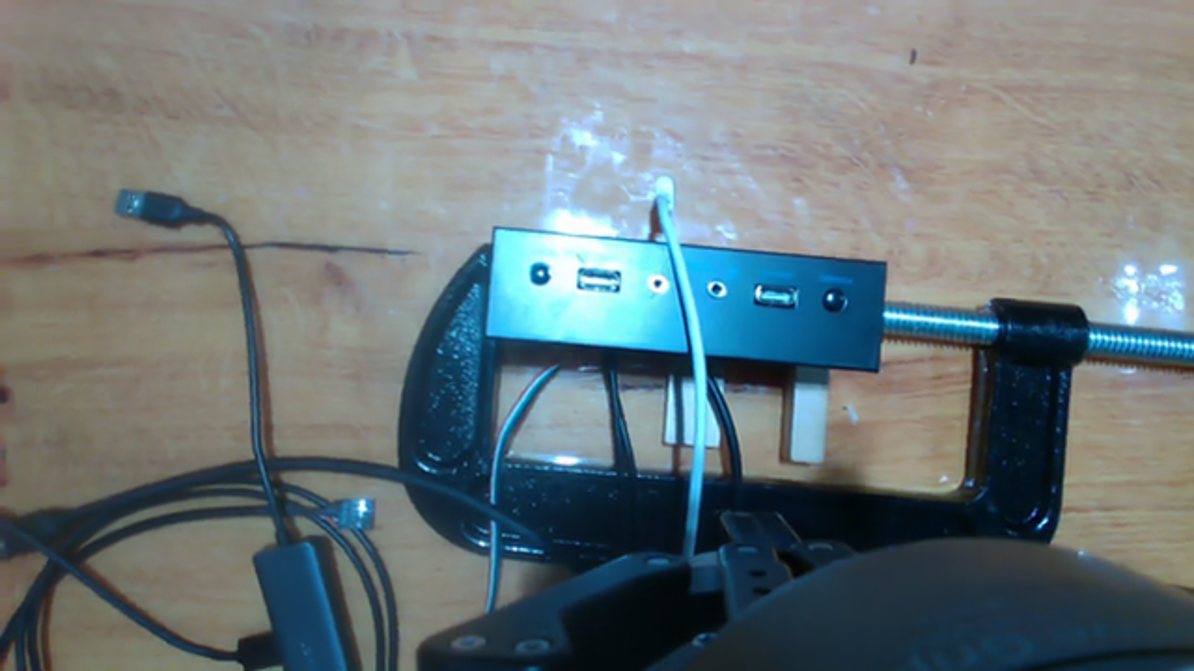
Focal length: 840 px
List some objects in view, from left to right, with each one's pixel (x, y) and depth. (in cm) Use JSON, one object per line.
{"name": "black USB cable", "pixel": [166, 211], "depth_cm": 38.4}
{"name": "black USB adapter", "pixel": [303, 593], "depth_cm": 36.7}
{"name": "white cable", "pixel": [519, 409], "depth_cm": 36.9}
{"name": "black USB port panel", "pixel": [545, 287], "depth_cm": 31.1}
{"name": "white cable", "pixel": [665, 198], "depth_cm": 34.5}

